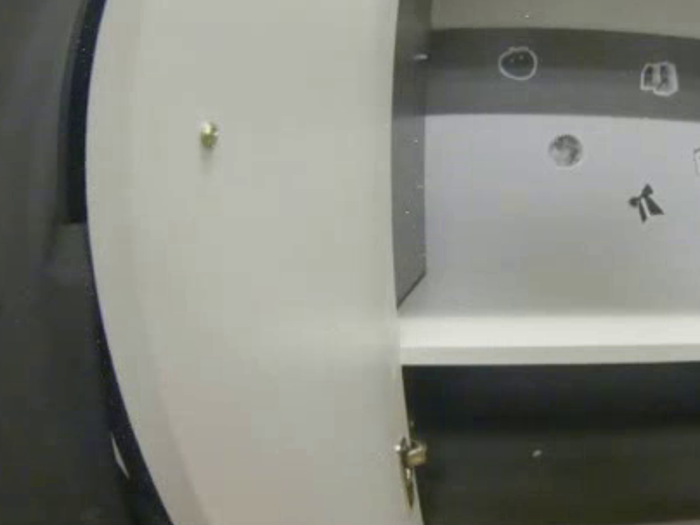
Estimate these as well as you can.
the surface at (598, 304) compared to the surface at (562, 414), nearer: surface at (598, 304)
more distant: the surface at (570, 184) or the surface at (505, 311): surface at (570, 184)
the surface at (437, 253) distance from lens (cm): 56.3
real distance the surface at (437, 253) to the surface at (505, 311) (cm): 17.5
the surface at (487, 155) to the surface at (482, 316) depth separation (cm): 14.6
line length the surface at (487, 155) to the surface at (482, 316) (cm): 22.6
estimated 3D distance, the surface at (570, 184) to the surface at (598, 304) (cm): 17.5
